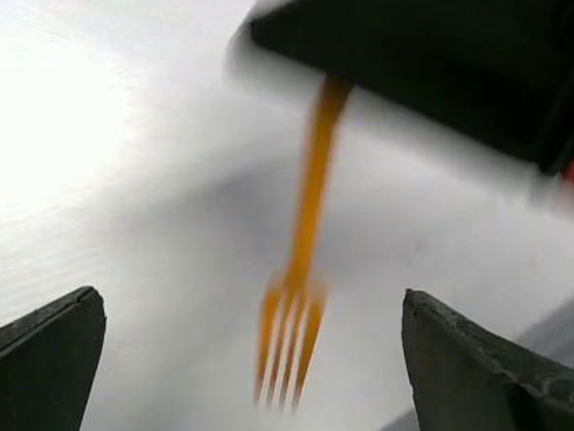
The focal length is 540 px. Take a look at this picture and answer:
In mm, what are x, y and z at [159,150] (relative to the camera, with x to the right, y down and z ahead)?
(-72, -37, 306)

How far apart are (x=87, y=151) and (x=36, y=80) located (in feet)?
0.142

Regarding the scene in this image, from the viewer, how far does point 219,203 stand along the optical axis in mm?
321

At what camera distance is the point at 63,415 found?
0.119 m

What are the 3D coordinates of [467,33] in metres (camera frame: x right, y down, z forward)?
(0.041, -0.042, 0.126)

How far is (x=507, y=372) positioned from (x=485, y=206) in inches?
14.35

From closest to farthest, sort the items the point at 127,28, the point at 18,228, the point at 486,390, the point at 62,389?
the point at 486,390
the point at 62,389
the point at 18,228
the point at 127,28

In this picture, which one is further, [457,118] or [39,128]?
[39,128]

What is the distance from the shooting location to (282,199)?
0.342 meters

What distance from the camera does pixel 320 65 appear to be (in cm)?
13.5

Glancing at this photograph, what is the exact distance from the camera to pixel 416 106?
0.443 feet

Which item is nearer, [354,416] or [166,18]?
[166,18]

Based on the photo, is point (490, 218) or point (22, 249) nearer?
point (22, 249)

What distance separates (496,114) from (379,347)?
0.877ft

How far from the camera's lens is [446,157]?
16.21 inches

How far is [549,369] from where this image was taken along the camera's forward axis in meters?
0.090

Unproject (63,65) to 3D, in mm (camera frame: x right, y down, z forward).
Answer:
(-118, -79, 283)

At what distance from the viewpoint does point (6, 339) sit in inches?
3.94

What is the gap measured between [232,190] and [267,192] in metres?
0.023

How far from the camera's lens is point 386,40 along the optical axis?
0.428ft

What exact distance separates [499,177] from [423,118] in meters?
0.331

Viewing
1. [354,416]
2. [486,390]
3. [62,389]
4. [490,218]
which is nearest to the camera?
[486,390]

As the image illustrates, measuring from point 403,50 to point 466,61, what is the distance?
0.049 feet
